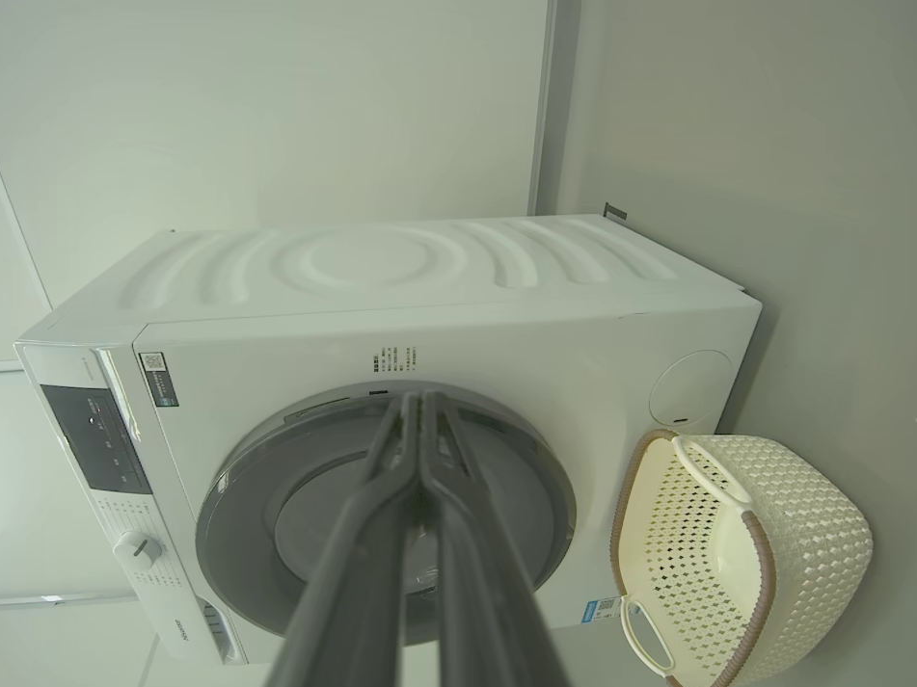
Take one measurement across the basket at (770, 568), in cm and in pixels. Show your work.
Real size ~ 29.3 cm
Edge pixels: (612, 556), (862, 576)
Size in the image = sqrt((862 - 612)**2 + (576 - 556)**2) = 251 px
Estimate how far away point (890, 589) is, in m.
0.416
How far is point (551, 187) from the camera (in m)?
1.065
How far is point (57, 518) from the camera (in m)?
1.316
